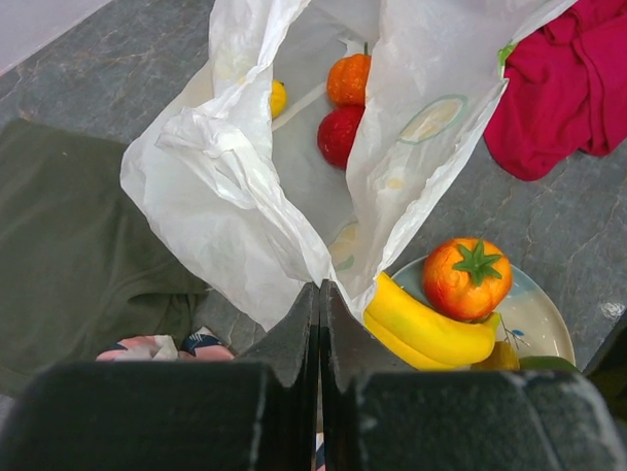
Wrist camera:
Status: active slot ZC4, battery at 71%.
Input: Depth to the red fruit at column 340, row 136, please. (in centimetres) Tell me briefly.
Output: About 40.6cm from the camera.
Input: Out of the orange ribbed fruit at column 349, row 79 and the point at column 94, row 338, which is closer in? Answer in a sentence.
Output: It's the point at column 94, row 338.
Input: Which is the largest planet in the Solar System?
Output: Jupiter
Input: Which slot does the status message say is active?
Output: The active slot is ZC4.
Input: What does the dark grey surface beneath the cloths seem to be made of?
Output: It seems to be made of stone or a stone-look material with pale veins.
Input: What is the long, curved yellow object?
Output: It is a banana, probably a toy one.
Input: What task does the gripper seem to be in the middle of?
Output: Bagging or unbagging toy fruit
